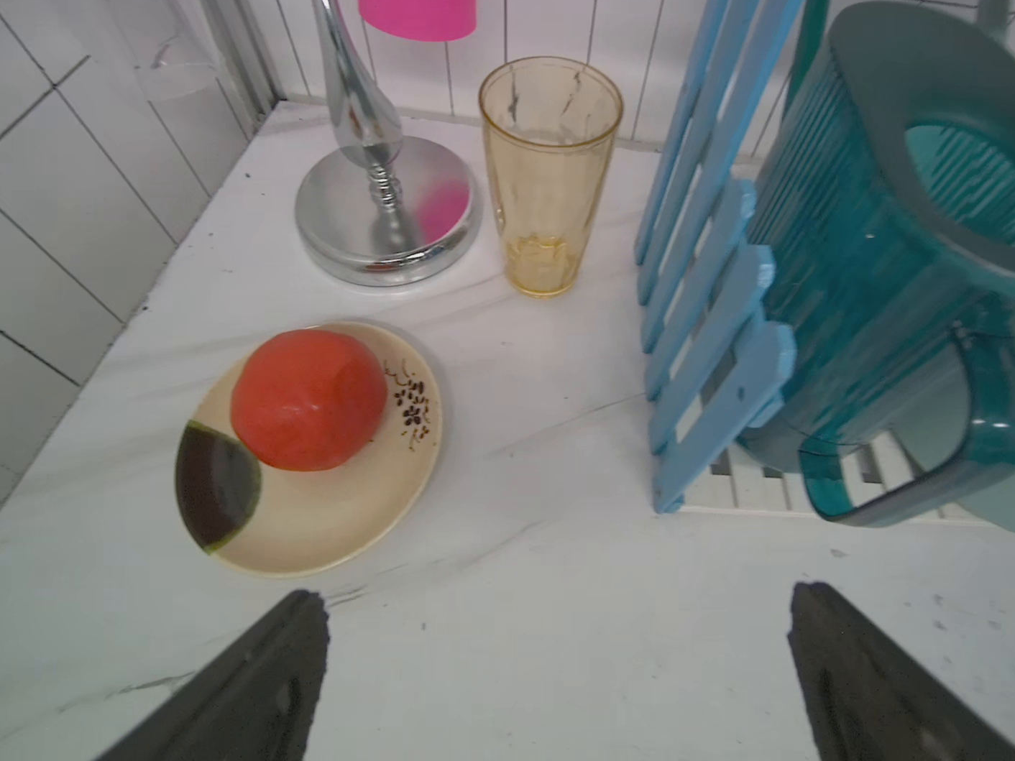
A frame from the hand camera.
**Question:** Which side of the frame, right or left, is free of the red fruit at [308, 397]?
**Answer:** right

**Question:** To drag a selection box from the center of the red fruit at [308, 397] to the center of the amber cup in top-origin pixel coordinates, would the y displacement be negative or positive?
**Answer:** negative

**Question:** Rotate this picture by 180°. Which side is the red fruit at [308, 397] on relative to the amber cup, right or left?
**Answer:** right

